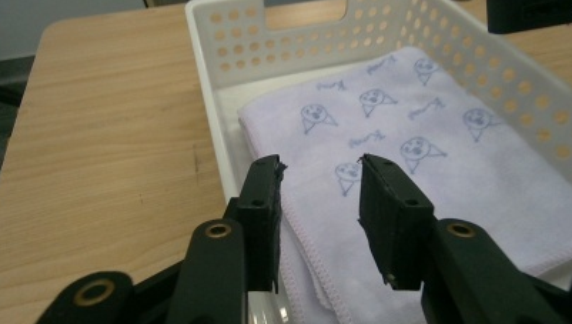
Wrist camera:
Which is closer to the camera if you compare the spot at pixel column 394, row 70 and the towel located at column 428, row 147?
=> The towel located at column 428, row 147, I think.
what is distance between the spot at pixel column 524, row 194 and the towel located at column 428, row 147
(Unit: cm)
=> My estimate is 6.2 centimeters.
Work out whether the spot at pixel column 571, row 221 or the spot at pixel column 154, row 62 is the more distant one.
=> It would be the spot at pixel column 154, row 62.
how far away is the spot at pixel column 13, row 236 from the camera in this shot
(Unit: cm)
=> That's 21.2 centimeters.
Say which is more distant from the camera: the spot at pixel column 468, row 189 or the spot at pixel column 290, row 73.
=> The spot at pixel column 290, row 73 is more distant.
